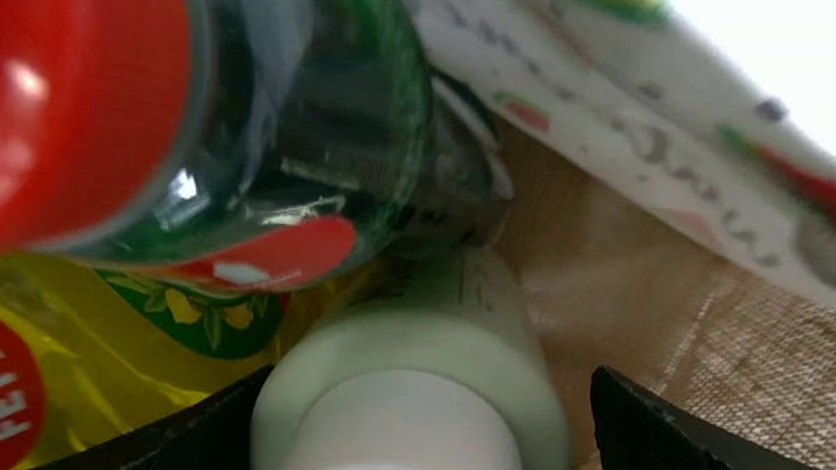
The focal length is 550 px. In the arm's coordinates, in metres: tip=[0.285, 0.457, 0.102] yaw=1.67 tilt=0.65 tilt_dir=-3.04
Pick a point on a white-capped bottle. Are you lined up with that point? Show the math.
White-capped bottle: at (406, 448)
Going straight down, the gripper lands at: (433, 374)
Error right in the image ≈ -0.003 m
Error up in the image ≈ 0.013 m (as if seen from straight overhead; perspective puts the point's pixel below the landing spot)
Image right, in the arm's axes = (cos(yaw), sin(yaw)) = (cos(1.67), sin(1.67)) = (-0.099, 0.995)
Image up, in the arm's axes = (-sin(yaw), cos(yaw)) = (-0.995, -0.099)
Move = error right · image right + error up · image up = -0.003 · (-0.099, 0.995) + 0.013 · (-0.995, -0.099) = (-0.013, -0.004) m
Target = tip + move = (0.285, 0.457) + (-0.013, -0.004) = (0.272, 0.453) m
Length of the move = √((-0.013)² + (-0.004)²) = 0.014 m
Lined up (within 0.02 m)? 0.014 < 0.02, so yes
